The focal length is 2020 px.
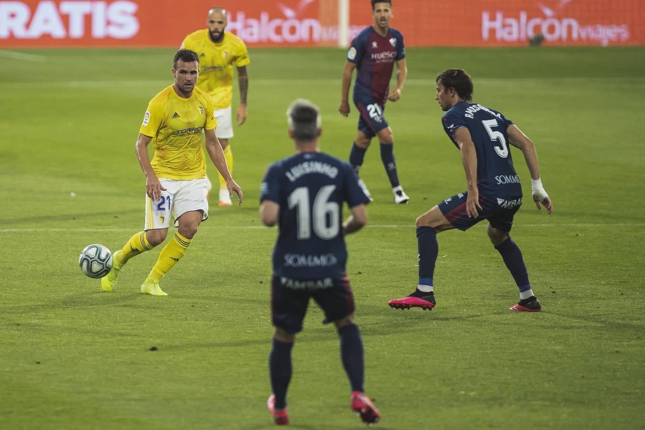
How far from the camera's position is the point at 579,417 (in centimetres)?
1095

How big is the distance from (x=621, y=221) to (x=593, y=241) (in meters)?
2.44

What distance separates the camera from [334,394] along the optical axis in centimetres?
1180

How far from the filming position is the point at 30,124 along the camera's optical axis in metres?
41.3

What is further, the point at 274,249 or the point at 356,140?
the point at 356,140

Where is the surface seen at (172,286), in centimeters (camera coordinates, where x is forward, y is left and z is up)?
(1759, 131, -62)

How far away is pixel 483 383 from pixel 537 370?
0.62 m

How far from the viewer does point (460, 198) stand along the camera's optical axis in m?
15.5

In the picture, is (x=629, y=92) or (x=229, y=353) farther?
(x=629, y=92)

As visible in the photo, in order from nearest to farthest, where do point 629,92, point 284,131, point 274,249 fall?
point 274,249 → point 284,131 → point 629,92

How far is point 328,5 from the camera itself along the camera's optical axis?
70062mm

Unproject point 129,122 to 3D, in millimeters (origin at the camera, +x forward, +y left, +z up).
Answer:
(42219, 4026, 1931)

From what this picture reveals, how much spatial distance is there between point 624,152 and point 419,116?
9.74 metres

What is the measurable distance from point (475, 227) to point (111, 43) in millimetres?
47726

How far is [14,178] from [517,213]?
884 centimetres

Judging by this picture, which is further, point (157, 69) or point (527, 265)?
point (157, 69)

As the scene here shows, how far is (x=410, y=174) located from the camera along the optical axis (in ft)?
104

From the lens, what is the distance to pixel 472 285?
1764 centimetres

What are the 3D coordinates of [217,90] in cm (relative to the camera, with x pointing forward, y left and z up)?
(2595, 135, 160)

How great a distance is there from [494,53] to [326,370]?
55.3 metres

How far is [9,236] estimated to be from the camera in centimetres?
2178

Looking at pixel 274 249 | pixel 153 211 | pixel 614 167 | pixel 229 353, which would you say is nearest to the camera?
pixel 274 249

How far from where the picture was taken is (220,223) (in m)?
23.9
